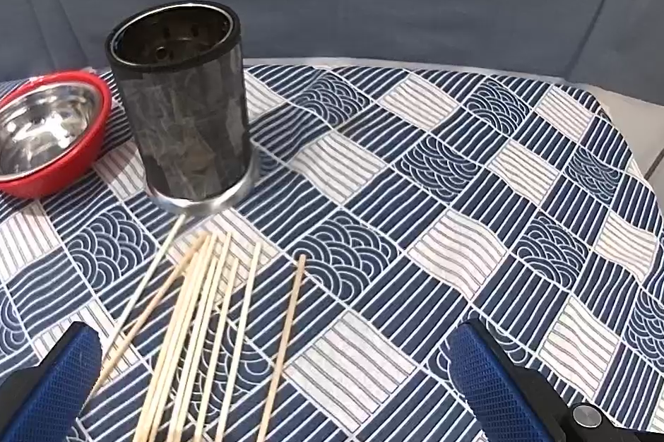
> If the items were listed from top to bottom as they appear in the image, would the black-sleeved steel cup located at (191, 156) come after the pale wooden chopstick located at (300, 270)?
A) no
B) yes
A
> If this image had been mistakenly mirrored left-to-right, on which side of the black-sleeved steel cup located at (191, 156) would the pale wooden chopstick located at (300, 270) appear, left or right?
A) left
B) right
A
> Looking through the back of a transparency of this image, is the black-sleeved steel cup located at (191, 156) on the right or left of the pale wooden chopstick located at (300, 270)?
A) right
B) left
A
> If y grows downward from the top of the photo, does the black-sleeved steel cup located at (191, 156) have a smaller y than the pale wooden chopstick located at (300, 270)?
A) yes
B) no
A
